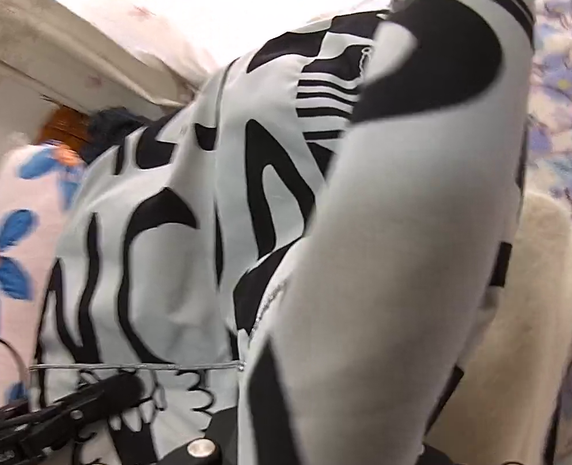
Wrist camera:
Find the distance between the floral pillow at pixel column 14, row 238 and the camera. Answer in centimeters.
about 51.0 centimeters
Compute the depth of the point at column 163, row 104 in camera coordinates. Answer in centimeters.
about 103.0 centimeters
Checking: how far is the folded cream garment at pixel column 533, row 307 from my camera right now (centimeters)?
about 12.0 centimeters
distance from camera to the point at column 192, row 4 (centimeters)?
about 88.0 centimeters
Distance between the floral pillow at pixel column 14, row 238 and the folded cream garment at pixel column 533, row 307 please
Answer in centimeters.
about 71.9 centimeters
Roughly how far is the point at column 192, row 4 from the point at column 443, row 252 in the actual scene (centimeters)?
about 113.5 centimeters
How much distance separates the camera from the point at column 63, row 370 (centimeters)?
about 18.6 centimeters
